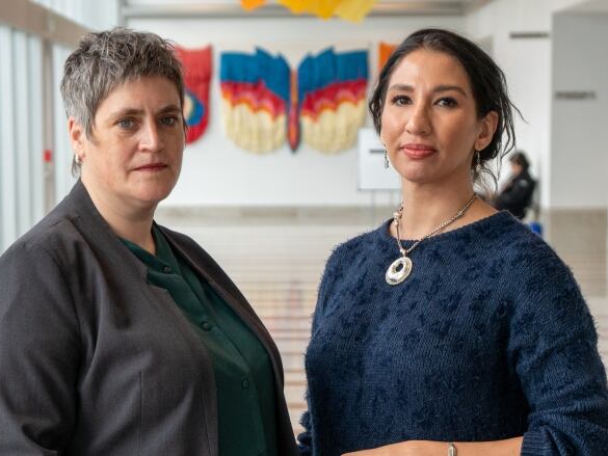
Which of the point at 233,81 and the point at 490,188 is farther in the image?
the point at 233,81

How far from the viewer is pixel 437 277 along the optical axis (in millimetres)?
2136

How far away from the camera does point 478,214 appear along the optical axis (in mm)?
2199

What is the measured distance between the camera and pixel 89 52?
201 centimetres

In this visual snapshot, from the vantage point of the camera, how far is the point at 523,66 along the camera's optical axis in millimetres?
21948

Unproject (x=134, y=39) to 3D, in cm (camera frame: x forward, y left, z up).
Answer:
(202, 30, 34)

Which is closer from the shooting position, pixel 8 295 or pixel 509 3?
pixel 8 295

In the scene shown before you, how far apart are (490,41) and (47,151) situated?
11.9m

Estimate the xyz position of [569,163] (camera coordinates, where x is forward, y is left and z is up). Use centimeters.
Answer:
(2006, -470, 114)

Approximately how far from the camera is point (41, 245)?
189 centimetres

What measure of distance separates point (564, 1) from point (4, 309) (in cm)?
1761

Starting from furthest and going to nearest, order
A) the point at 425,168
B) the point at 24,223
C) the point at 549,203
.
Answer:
the point at 549,203 > the point at 24,223 > the point at 425,168

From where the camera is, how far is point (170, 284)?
213 cm

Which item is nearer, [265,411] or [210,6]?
[265,411]

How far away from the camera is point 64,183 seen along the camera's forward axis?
18.0m

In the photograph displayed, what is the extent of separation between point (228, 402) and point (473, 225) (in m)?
0.57

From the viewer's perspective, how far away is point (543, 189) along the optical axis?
2054 cm

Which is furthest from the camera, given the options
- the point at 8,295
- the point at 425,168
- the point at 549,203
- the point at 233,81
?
the point at 233,81

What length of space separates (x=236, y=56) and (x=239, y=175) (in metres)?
2.52

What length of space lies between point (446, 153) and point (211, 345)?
0.58 m

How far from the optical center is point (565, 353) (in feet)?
6.43

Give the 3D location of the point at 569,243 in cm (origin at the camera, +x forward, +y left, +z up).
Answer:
(1604, -376, -22)

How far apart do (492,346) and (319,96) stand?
72.8 feet
